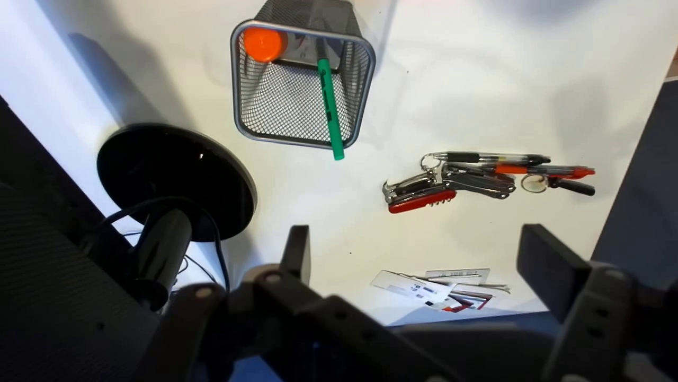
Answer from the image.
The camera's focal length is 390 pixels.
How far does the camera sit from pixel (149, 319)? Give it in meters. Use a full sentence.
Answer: From where the picture was taken, pixel (149, 319) is about 0.401 m away.
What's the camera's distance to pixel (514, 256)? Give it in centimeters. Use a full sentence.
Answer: The depth of pixel (514, 256) is 61.4 cm.
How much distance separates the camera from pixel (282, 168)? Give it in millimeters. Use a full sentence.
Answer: From the viewpoint of this photo, pixel (282, 168) is 488 mm away.
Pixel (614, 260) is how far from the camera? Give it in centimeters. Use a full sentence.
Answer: In this image, the depth of pixel (614, 260) is roughly 74.8 cm.
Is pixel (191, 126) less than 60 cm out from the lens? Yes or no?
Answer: Yes.
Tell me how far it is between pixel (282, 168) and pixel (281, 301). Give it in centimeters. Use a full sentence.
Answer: Measured in 3D, the distance from pixel (282, 168) to pixel (281, 301) is 39.3 cm.
